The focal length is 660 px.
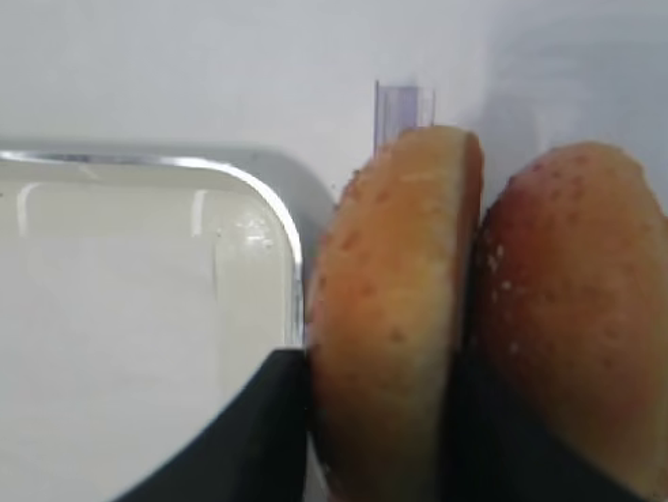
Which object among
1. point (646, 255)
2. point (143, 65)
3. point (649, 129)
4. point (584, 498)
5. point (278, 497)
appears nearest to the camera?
point (584, 498)

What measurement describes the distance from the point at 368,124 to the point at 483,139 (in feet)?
0.117

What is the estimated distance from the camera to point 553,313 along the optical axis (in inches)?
4.60

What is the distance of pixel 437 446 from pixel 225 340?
0.132 metres

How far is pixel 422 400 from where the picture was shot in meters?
0.099

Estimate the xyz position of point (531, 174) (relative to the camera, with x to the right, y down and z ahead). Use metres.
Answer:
(0.042, -0.016, 0.140)

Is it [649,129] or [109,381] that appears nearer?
[649,129]

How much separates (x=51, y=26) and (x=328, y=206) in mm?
105

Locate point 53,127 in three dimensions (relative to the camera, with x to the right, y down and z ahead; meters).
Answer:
(-0.091, -0.040, 0.225)

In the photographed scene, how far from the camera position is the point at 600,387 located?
111mm

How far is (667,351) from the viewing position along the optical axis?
0.359 feet

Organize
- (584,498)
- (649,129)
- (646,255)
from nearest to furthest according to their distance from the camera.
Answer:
(584,498), (646,255), (649,129)

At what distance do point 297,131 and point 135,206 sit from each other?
0.059 m

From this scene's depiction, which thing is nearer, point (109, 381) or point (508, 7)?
point (508, 7)

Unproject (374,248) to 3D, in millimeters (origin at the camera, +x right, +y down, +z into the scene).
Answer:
(7, 0, 107)

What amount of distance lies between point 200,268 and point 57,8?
0.305 feet

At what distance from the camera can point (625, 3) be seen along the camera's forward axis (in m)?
0.184

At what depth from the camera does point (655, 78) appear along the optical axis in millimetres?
186

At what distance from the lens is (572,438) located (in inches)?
4.44

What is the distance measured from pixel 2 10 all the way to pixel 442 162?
0.174 meters

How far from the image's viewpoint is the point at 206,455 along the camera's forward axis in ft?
0.273

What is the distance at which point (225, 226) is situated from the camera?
217 millimetres
